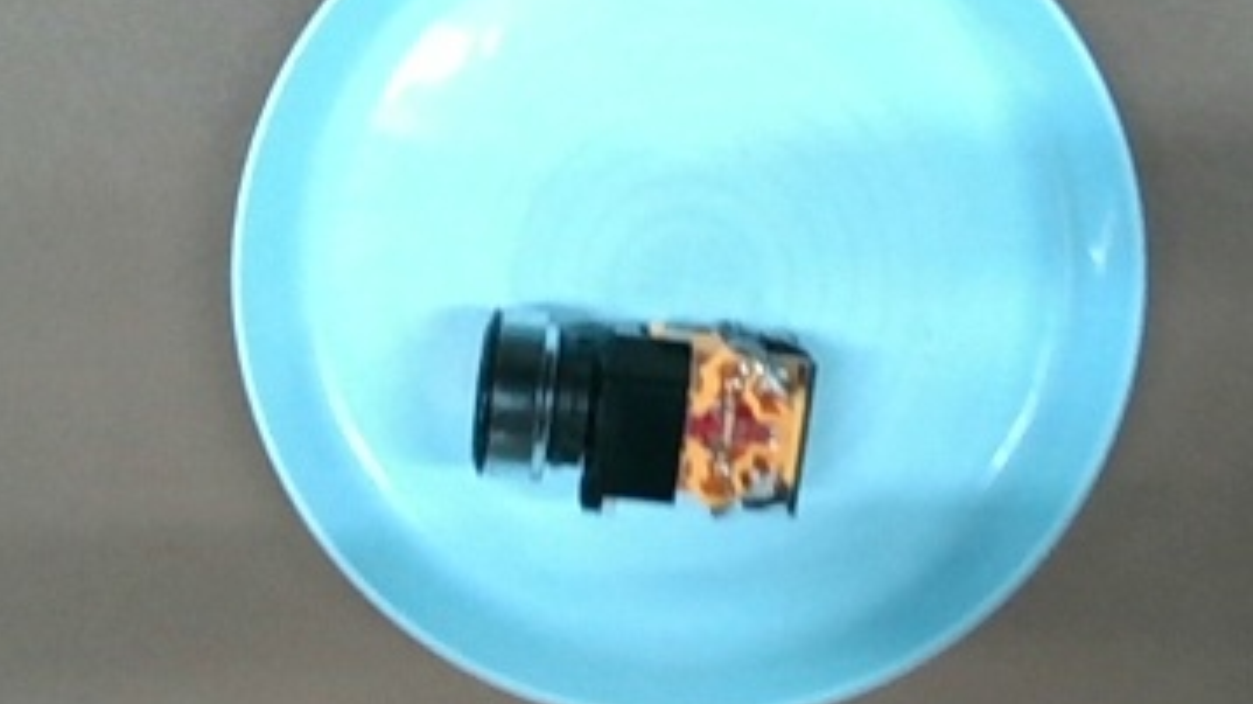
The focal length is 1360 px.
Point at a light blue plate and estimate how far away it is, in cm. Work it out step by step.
Location: (687, 68)
Edges: (236, 273), (1142, 273)
Span in the image = 1142 - 236 = 906 px
True span ≈ 18.6 cm
Depth = focal length × true span / span in the image = 1360 × 18.6 / 906 = 27.9 cm
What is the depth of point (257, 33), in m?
0.29
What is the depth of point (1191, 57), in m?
0.29
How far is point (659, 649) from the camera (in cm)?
30.0
